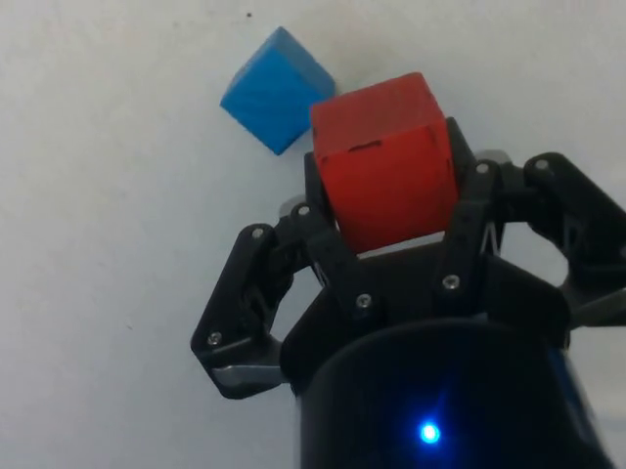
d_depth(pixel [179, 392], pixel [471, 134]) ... 156 mm
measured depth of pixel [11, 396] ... 581 mm
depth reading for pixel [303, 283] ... 492 mm
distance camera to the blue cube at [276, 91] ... 350 mm
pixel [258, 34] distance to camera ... 382 mm
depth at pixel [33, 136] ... 429 mm
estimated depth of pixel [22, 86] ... 409 mm
